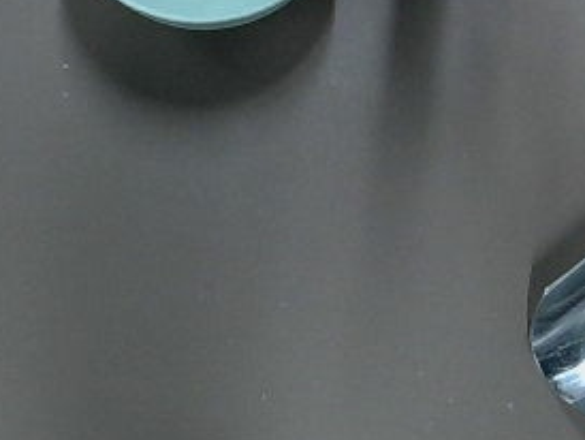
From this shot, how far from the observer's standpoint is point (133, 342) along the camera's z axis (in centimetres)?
46.9

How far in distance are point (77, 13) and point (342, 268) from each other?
7.19 inches

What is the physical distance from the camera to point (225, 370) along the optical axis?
468 mm

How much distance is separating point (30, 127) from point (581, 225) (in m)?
0.271

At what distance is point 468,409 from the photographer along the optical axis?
0.466m

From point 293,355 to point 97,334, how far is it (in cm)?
9.5

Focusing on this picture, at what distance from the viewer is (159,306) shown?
472 mm

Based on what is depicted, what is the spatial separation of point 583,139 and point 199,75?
0.188 metres

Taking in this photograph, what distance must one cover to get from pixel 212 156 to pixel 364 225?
0.265 ft

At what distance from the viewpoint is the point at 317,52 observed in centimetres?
49.0

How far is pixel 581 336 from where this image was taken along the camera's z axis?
451 mm

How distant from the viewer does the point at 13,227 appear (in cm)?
47.6

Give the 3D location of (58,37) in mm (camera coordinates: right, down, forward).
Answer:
(-117, -91, 490)

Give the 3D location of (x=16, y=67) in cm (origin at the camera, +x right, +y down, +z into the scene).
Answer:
(-13.8, -7.6, 48.7)

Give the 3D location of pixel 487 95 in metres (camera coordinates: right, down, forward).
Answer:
(0.094, -0.060, 0.487)

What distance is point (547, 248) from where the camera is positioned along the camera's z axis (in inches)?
18.78

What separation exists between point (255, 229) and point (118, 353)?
0.089m

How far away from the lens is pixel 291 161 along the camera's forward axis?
0.482 m
